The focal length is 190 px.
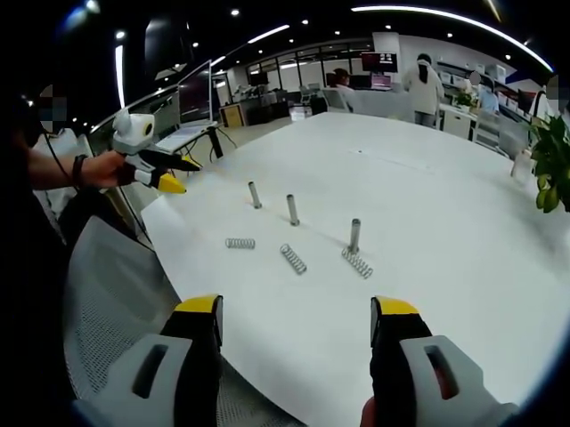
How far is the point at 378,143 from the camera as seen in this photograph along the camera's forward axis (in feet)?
1.886

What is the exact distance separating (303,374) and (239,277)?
0.539 feet

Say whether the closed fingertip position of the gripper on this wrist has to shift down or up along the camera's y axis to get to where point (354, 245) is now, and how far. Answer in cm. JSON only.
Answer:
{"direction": "up", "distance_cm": 2.3}

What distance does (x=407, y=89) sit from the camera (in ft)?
5.388

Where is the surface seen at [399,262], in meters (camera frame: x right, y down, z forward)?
(0.153, 0.065, 0.232)

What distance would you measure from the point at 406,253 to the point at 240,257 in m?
0.258

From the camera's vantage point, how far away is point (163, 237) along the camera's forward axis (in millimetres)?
364

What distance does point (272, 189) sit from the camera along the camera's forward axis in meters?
0.429

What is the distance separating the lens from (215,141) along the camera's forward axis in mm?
767

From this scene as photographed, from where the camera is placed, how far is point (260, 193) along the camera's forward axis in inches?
16.80

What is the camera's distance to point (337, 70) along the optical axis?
1754mm

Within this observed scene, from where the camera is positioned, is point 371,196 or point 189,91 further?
point 189,91

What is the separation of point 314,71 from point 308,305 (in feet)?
20.876

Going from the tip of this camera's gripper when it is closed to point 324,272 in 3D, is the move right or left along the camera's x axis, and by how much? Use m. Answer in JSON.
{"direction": "right", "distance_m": 0.040}

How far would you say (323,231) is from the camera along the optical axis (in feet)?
0.999

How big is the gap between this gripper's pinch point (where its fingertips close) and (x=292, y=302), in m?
0.105

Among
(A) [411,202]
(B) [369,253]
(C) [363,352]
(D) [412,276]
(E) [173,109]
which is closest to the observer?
(C) [363,352]

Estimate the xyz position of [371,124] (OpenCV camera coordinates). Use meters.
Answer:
(0.389, -0.457, 0.784)

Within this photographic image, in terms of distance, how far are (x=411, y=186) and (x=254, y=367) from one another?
44.2 centimetres

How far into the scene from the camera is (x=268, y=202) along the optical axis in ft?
1.289

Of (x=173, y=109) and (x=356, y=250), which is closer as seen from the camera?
(x=356, y=250)

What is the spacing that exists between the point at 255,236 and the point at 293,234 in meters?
0.068

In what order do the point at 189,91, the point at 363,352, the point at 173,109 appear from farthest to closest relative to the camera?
the point at 173,109 → the point at 189,91 → the point at 363,352

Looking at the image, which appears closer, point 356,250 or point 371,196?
point 356,250

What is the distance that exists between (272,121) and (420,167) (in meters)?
4.764

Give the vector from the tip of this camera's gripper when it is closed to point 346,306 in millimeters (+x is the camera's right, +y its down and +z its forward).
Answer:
(61, 46, 78)

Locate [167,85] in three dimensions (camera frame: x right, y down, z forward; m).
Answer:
(-4.011, -4.253, 3.964)
